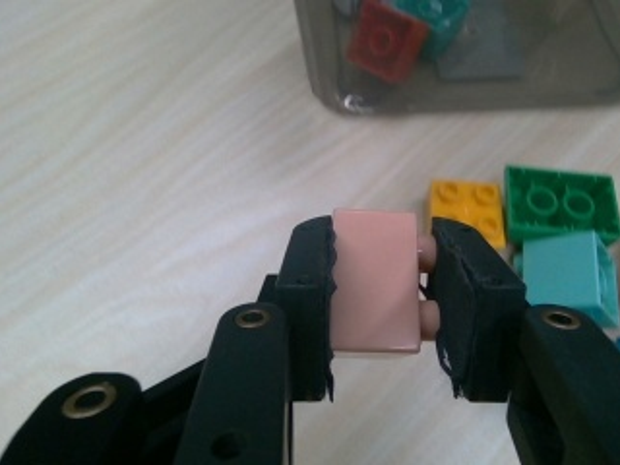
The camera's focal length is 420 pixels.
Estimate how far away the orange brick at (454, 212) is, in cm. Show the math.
Actual size ≈ 3.3 cm
Edge pixels: (426, 210), (501, 217)
Apparent size = √((501 - 426)² + (217 - 210)²) = 75 px
Depth = focal length × actual size / apparent size = 420 × 3.3 / 75 = 18.5 cm
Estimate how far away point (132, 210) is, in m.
0.208
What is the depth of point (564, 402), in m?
0.057
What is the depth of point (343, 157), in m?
0.221
